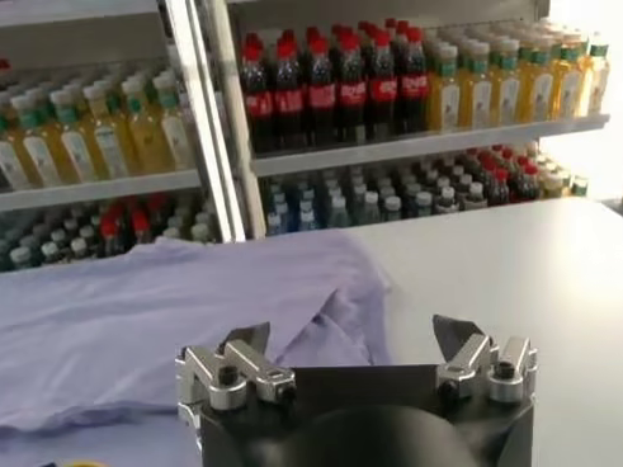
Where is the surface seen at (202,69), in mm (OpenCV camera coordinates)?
(-199, -302, 790)

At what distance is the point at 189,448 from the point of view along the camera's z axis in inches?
9.99

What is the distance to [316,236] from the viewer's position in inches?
18.50

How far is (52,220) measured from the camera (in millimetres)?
1200

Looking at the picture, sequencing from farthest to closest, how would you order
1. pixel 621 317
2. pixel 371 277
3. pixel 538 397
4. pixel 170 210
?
pixel 170 210 → pixel 371 277 → pixel 621 317 → pixel 538 397

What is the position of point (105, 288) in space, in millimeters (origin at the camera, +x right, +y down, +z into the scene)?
(-201, 54, 424)

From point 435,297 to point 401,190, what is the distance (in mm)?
812

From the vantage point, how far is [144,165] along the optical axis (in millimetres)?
985

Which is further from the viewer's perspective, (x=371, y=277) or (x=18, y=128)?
(x=18, y=128)

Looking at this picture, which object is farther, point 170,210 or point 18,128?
point 170,210

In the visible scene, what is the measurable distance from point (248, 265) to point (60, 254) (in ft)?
2.696

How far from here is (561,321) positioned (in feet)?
0.999

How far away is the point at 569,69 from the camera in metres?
0.931

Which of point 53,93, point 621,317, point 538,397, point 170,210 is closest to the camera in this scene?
point 538,397

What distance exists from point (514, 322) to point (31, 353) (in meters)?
0.386

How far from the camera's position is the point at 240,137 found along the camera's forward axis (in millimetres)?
926

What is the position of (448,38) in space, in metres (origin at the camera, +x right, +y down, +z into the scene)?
(0.343, -0.486, 1.026)

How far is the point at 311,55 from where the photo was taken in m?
0.920

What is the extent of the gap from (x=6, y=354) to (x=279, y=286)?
227 mm

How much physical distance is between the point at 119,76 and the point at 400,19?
75.3 cm

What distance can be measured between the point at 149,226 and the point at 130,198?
174 mm

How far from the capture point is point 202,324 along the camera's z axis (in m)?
0.356

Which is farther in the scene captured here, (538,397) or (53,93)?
(53,93)
